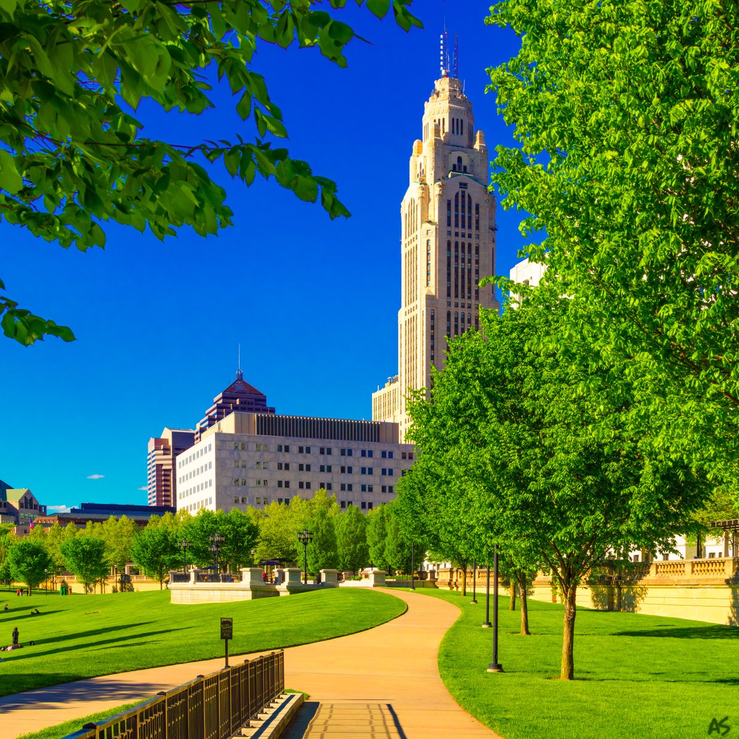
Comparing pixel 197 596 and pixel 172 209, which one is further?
pixel 197 596

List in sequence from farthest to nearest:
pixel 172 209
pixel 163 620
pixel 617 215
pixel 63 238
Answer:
pixel 163 620 → pixel 617 215 → pixel 63 238 → pixel 172 209

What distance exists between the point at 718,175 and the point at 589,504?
13.0 meters

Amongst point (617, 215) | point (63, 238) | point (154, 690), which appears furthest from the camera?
point (154, 690)

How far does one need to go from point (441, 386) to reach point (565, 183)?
22803 millimetres

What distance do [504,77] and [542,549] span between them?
541 inches

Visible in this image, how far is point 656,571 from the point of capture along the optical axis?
176 ft

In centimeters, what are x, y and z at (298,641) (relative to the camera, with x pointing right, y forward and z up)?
(-289, 3688, -1105)

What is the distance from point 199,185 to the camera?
205 inches

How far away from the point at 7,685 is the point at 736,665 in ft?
73.0

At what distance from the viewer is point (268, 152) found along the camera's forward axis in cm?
547

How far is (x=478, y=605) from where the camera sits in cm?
5775

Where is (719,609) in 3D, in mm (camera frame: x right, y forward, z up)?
(17878, 46344, -12249)

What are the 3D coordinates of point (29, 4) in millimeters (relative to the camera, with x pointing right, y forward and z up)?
(-2061, 5496, 2210)

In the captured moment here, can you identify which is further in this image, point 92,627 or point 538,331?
point 92,627

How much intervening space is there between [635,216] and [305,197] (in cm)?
1047

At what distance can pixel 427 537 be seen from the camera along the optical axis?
62125 mm

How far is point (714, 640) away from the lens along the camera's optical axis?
37.7 meters

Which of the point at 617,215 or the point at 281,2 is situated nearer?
the point at 281,2

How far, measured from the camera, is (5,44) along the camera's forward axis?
14.1 ft

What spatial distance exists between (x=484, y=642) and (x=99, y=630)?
1300 inches

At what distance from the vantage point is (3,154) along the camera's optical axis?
177 inches

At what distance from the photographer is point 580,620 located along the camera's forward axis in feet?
157
